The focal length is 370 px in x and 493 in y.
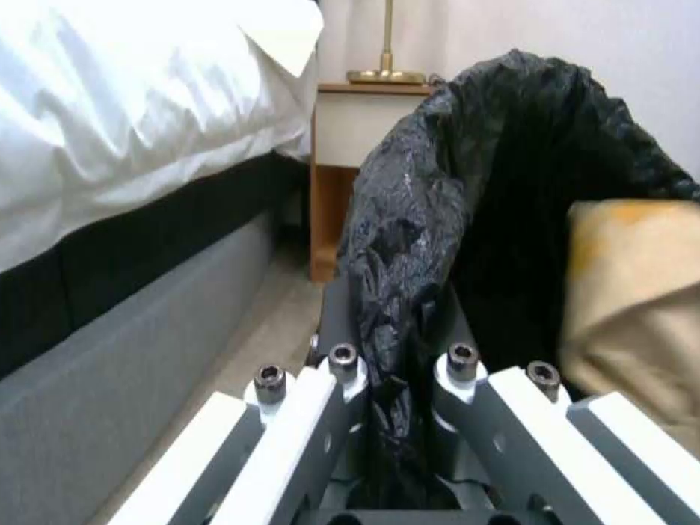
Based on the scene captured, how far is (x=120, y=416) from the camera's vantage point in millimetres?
506

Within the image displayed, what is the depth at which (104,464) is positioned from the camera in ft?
1.590

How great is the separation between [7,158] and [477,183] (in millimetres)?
386

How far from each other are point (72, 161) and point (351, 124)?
27.47 inches

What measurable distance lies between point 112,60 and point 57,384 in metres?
0.289

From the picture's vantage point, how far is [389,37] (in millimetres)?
1039

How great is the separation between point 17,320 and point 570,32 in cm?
134.9

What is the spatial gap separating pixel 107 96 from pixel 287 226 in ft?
3.178

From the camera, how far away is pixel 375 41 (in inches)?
48.19

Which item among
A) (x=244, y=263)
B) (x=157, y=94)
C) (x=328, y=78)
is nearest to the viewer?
(x=157, y=94)

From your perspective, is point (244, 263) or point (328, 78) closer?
point (244, 263)

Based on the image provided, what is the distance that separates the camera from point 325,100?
38.50 inches

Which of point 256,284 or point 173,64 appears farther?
point 256,284

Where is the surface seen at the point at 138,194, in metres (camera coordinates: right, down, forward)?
(-0.277, -0.067, 0.480)

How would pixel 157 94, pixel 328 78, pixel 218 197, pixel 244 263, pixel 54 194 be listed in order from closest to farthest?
1. pixel 54 194
2. pixel 157 94
3. pixel 218 197
4. pixel 244 263
5. pixel 328 78

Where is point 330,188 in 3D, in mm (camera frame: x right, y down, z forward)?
(-57, -168, 1120)

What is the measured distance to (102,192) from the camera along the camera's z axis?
424 millimetres

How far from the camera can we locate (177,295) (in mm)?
621

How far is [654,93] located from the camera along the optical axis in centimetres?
106.7

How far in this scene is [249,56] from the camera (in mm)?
712

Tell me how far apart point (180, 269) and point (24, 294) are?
0.266 m

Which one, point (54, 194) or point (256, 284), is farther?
point (256, 284)

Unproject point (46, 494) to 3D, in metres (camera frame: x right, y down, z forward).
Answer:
(-0.348, 0.200, 0.416)
